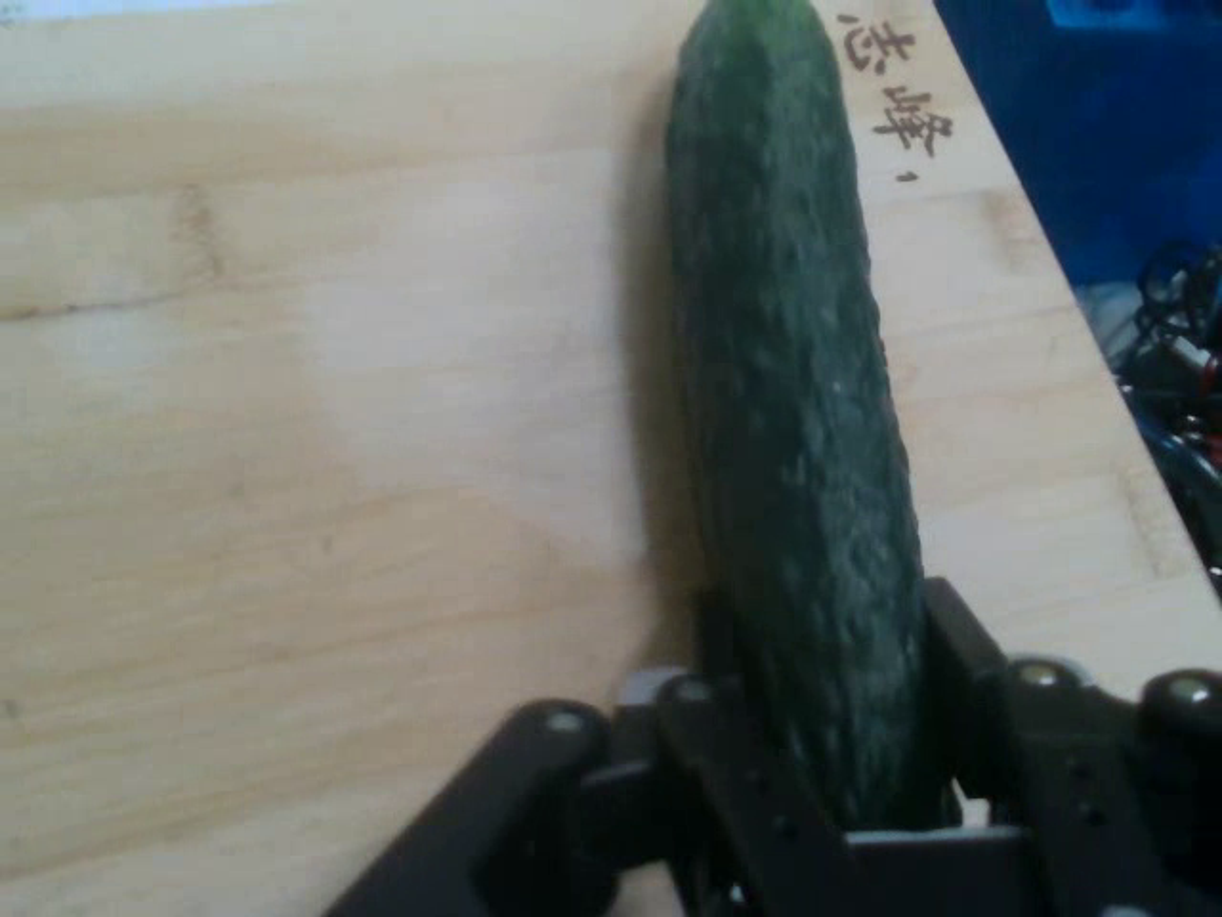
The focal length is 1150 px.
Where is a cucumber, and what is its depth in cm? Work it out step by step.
Location: (808, 520)
Edges: (690, 433), (892, 402)
Size in the image = sqrt((892 - 690)**2 + (433 - 402)**2) = 204 px
True size ~ 3.3 cm
Distance = focal length * true size / size in the image = 1150 * 3.3 / 204 = 18.6 cm
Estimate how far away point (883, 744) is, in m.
0.158
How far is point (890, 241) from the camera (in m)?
0.257
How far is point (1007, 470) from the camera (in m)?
0.239
